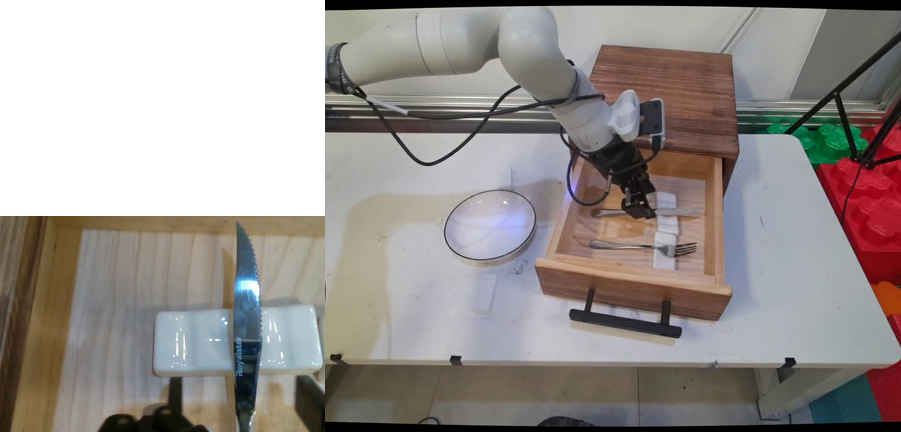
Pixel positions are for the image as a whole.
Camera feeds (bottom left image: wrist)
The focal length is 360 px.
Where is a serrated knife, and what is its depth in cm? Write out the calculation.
Pixel: (247, 301)
Edge pixels: (234, 336), (261, 336)
Size in the image = 261 - 234 = 27 px
True size ≈ 1.7 cm
Distance = focal length · true size / size in the image = 360 · 1.7 / 27 = 22.7 cm
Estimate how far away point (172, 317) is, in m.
0.247
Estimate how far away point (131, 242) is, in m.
0.281
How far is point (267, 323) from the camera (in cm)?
23.6
